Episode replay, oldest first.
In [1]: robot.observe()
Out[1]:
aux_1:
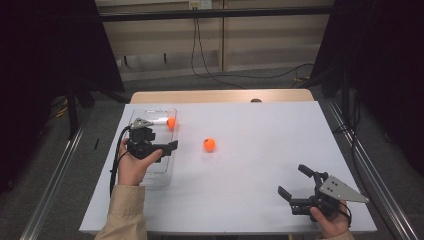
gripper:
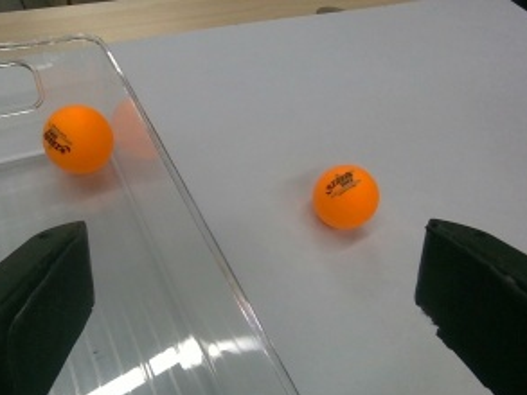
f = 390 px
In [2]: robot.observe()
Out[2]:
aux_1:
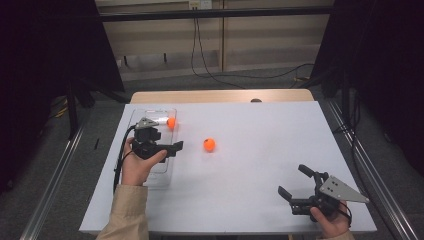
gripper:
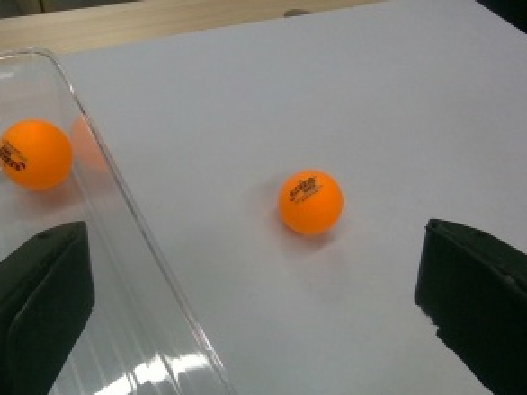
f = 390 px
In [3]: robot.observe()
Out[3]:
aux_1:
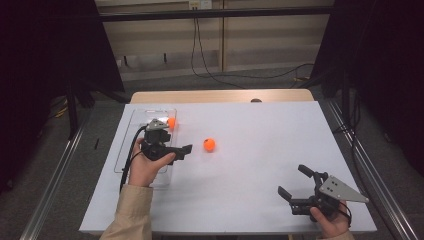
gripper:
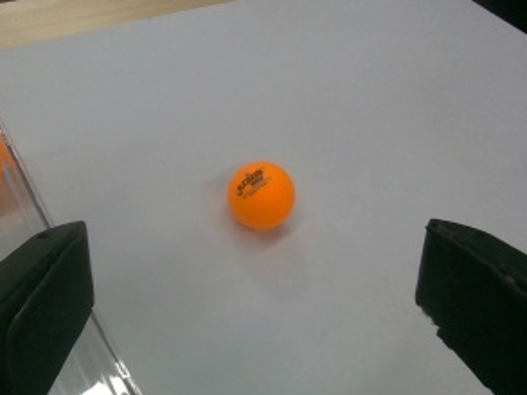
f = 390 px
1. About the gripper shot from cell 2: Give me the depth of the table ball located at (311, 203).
22.8 cm
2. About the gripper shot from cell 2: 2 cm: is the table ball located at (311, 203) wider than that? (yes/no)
yes
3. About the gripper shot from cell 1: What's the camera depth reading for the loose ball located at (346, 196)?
22.8 cm
